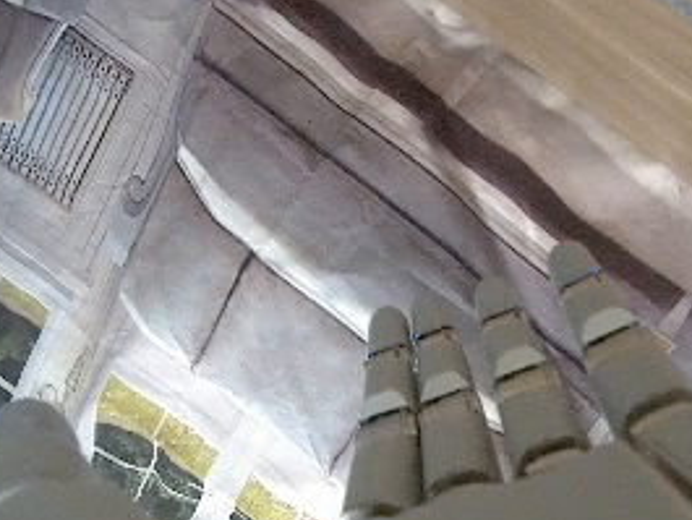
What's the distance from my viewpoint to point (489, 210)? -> 0.609 metres
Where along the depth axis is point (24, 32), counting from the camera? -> 0.844 metres
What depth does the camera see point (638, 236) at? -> 0.575 metres
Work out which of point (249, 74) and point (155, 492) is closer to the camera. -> Point (249, 74)
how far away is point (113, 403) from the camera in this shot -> 0.705 metres
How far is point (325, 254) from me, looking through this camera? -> 0.615 metres
